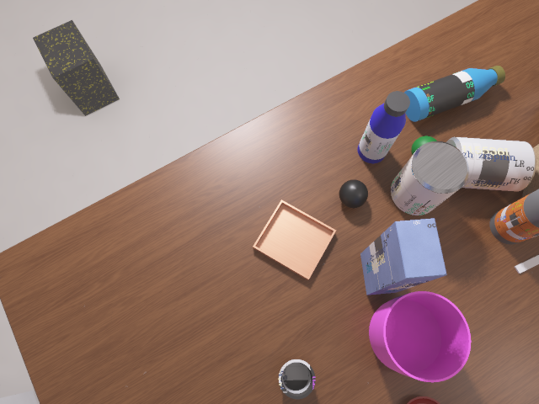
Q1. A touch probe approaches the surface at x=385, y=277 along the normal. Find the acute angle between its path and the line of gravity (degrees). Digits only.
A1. 90

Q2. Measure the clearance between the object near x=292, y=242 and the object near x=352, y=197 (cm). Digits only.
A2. 4.0

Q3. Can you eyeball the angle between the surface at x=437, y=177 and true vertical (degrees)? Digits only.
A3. 90

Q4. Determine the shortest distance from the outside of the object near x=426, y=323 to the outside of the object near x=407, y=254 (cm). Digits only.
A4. 0.7

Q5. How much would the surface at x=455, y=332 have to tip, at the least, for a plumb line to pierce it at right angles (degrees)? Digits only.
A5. 89

